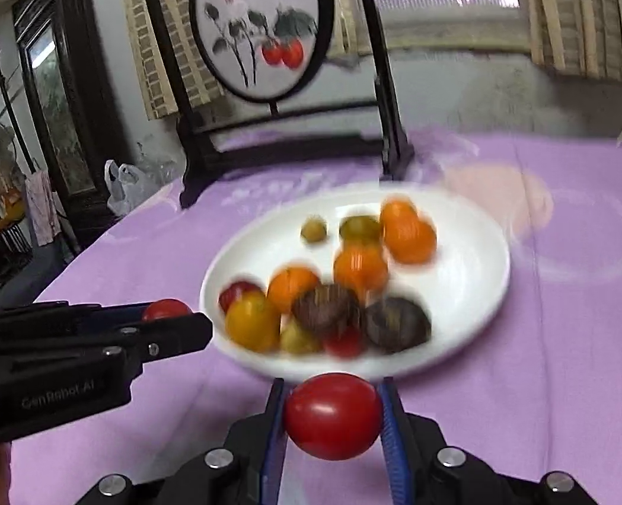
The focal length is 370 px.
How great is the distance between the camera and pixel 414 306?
20.2 cm

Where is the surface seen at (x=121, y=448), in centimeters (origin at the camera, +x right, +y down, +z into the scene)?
(-14.6, 14.1, 21.8)

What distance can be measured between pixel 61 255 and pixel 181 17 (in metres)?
1.377

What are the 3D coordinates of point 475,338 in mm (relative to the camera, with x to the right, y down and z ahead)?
(114, 58, 230)

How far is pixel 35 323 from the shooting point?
0.458 ft

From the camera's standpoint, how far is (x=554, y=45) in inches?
22.60

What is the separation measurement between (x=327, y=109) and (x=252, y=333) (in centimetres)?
35.3

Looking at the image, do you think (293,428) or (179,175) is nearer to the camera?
(293,428)

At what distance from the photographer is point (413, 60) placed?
92.0cm

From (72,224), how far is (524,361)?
2134mm

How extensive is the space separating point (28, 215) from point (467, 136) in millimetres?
2216

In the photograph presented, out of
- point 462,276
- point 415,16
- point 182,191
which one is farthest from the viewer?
point 415,16

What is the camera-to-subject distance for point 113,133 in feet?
4.674

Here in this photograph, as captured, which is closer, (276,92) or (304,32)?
(304,32)

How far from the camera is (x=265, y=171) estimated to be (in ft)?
1.962

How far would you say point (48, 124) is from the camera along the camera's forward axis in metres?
1.417

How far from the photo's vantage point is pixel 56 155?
4.965 ft

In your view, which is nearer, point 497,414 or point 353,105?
point 497,414

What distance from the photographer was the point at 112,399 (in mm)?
95

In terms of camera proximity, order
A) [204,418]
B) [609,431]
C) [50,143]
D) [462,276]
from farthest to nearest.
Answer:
[50,143]
[462,276]
[204,418]
[609,431]

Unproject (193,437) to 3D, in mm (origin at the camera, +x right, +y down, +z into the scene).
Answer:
(-83, 123, 217)

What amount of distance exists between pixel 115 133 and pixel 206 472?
1729mm

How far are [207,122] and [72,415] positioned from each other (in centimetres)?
140.5
